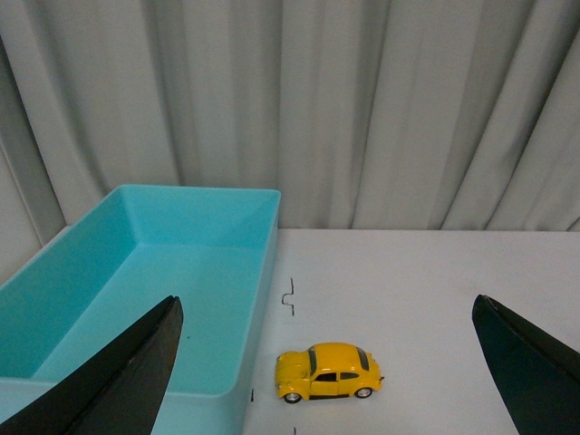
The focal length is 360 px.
The real-world length of the toy at (329, 371) comes to approximately 10.1 cm.
Straight-line distance, the toy at (329, 371) to the turquoise rectangular plastic bin at (77, 299): 31.1 cm.
The distance between the lens and the toy at (329, 371) is 33.7 cm.
